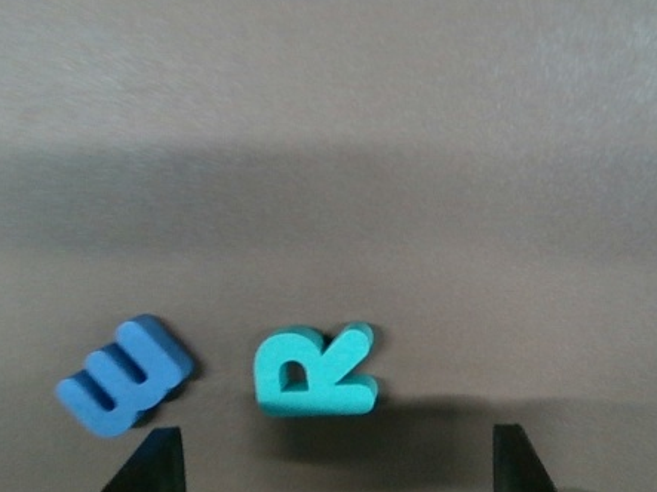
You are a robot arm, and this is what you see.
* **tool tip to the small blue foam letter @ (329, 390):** 14 millimeters
